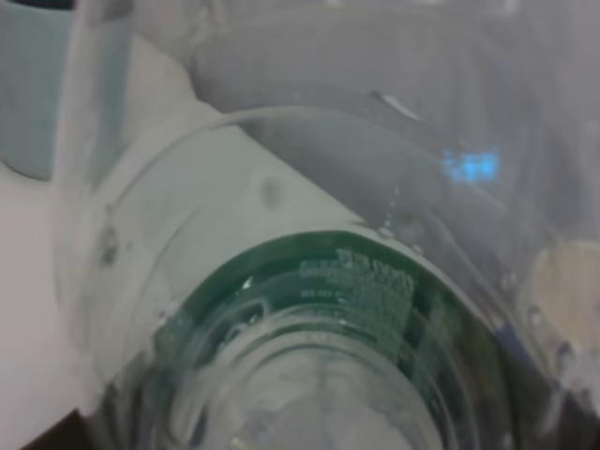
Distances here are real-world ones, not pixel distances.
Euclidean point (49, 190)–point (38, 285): 7.4 cm
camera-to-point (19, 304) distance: 25.7 cm
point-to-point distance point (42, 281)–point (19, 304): 1.6 cm
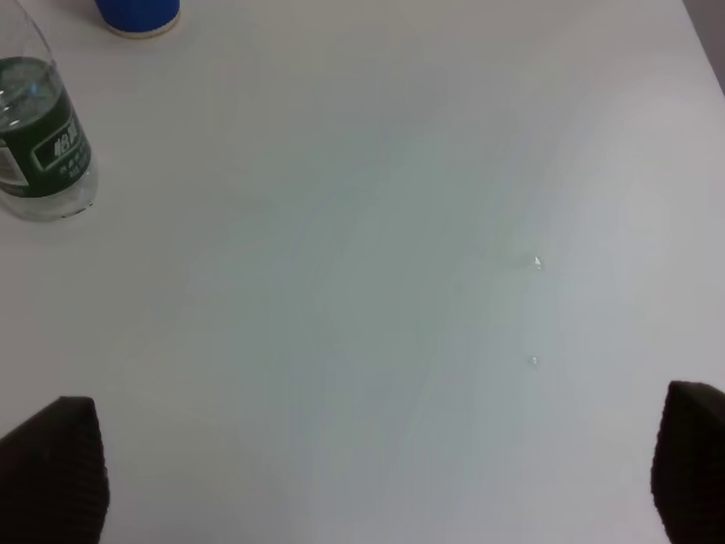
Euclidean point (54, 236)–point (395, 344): 21.6 cm
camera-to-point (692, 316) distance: 41.3 cm
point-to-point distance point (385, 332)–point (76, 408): 29.6 cm
